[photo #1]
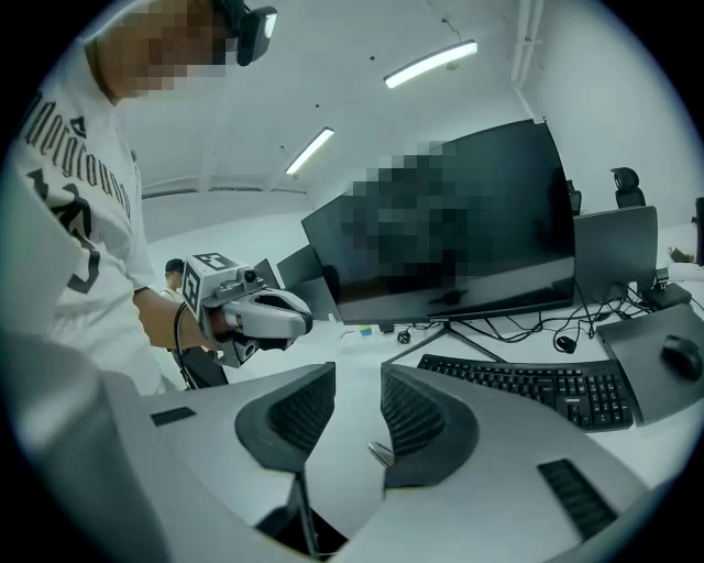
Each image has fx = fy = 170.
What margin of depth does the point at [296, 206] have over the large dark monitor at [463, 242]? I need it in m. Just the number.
3.81

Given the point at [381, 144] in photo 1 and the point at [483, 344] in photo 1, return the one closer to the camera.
point at [483, 344] in photo 1

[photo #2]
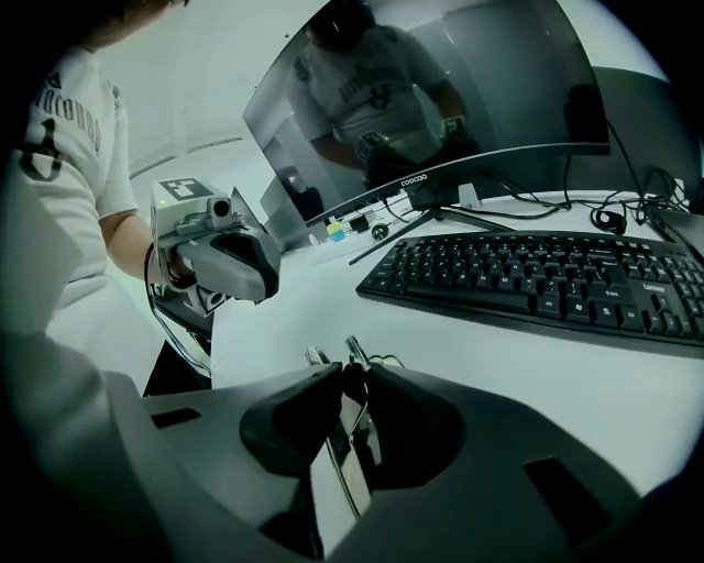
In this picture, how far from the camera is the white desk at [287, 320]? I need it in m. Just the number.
0.29

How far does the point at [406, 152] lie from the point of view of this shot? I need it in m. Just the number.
0.21

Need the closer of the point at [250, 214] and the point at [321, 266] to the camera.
point at [321, 266]

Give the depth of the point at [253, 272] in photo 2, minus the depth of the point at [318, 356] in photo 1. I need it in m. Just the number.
-0.49

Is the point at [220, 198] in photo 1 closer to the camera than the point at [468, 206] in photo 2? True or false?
false

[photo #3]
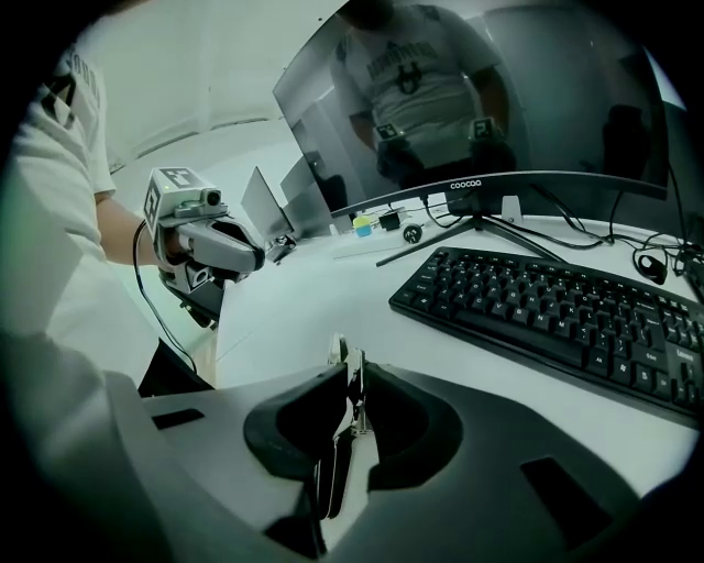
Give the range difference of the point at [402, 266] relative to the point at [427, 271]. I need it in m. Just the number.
0.08

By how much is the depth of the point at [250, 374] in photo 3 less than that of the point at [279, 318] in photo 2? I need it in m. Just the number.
0.11

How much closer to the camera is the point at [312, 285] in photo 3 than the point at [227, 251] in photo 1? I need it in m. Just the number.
2.32

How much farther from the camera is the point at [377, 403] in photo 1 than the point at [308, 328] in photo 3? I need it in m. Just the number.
0.08

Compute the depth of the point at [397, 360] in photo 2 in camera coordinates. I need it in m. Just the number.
0.13

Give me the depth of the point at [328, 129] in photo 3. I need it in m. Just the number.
0.25

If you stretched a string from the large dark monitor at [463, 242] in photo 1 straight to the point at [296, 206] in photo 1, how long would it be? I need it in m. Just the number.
4.64

